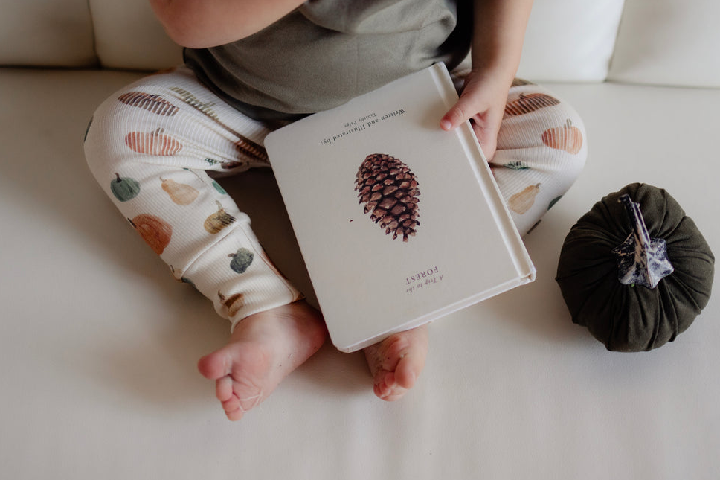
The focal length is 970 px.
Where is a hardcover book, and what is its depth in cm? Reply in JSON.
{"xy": [395, 210], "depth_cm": 74.6}
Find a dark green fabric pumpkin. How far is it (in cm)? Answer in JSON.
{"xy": [615, 262], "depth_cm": 73.1}
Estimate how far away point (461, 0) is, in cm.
83.6
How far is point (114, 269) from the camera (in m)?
0.778
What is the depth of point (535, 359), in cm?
73.5
